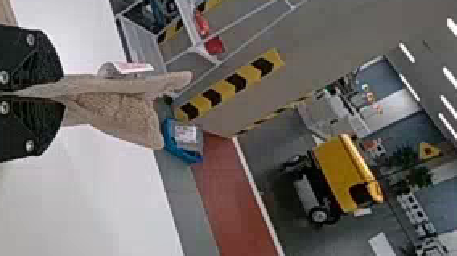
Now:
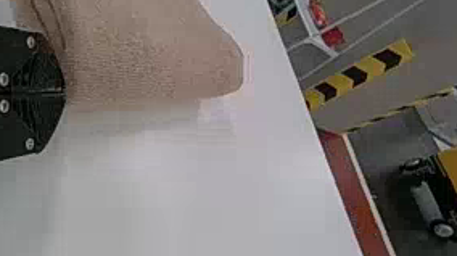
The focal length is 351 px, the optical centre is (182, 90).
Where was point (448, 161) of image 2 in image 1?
[319, 155]
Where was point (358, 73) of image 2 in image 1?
[238, 79]
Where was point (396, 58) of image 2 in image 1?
[269, 66]
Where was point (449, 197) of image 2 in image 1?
[322, 186]
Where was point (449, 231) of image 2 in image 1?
[323, 216]
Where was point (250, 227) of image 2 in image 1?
[35, 232]
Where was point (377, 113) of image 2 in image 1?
[258, 116]
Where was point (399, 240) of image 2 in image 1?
[283, 230]
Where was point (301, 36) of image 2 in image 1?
[187, 45]
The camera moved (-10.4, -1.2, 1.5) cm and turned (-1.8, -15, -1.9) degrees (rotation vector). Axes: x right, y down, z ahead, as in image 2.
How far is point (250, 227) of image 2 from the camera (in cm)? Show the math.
Same point in image 1: (35, 232)
Lens distortion: small
Without the rotation = (35, 232) rotated by (1.8, 15, 1.9) degrees = (131, 207)
Parallax in x = 131 − 250 = -119 px
Pixels from centre = 131 − 182 = -51 px
Depth = (focal length × move right − pixels from centre × move ahead) / parallax = (351 × (-10.4) − (-51) × 1.5) / (-119) = (-3650.4 − (-76.5)) / (-119) = -3573.9 / (-119) = 30.0 cm
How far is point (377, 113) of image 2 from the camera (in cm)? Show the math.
Same point in image 1: (258, 116)
Lens distortion: small
Without the rotation = (258, 116) rotated by (1.8, 15, 1.9) degrees = (361, 111)
Parallax in x = 361 − 377 = -16 px
Pixels from centre = 361 − 182 = 179 px
Depth = (focal length × move right − pixels from centre × move ahead) / parallax = (351 × (-10.4) − 179 × 1.5) / (-16) = (-3650.4 − 268.5) / (-16) = -3918.9 / (-16) = 244.9 cm
